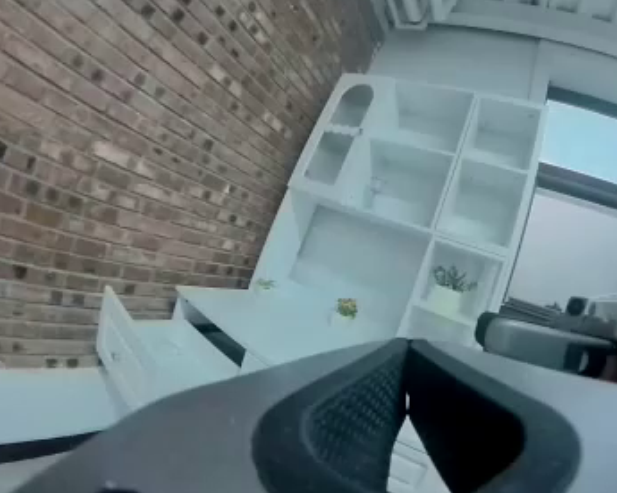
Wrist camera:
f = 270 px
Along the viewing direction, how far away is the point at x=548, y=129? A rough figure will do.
Around 116 centimetres

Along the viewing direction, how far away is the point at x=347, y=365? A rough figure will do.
Around 9 centimetres

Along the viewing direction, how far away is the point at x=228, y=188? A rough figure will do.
Around 119 centimetres

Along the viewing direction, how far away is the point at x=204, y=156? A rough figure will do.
Around 105 centimetres

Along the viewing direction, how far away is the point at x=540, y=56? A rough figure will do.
Around 96 centimetres

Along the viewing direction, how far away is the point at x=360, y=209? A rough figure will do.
Around 107 centimetres

